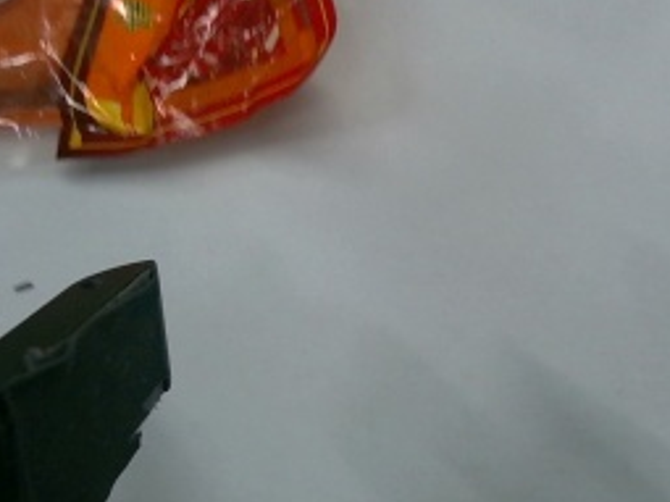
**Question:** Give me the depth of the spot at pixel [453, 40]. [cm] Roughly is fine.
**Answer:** About 19 cm.

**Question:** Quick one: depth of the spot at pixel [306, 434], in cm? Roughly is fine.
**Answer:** Depth: 13 cm.

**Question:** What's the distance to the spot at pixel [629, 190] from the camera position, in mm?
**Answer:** Roughly 150 mm.

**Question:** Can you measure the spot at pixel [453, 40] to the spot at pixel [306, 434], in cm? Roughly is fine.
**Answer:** Around 13 cm.

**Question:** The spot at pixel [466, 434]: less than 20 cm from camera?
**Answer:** yes

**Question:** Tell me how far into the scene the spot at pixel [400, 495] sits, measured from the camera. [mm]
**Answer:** The camera is 122 mm from the spot at pixel [400, 495].

